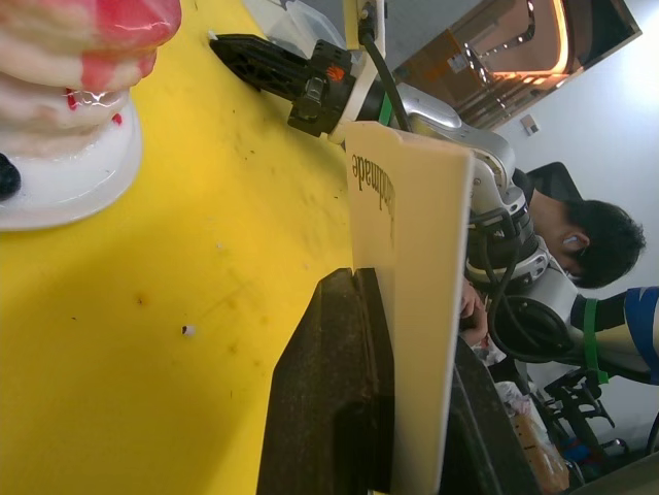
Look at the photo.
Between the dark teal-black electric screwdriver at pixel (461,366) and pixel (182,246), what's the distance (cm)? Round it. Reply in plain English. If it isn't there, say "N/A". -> N/A
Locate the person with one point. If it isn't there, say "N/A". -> (592,241)
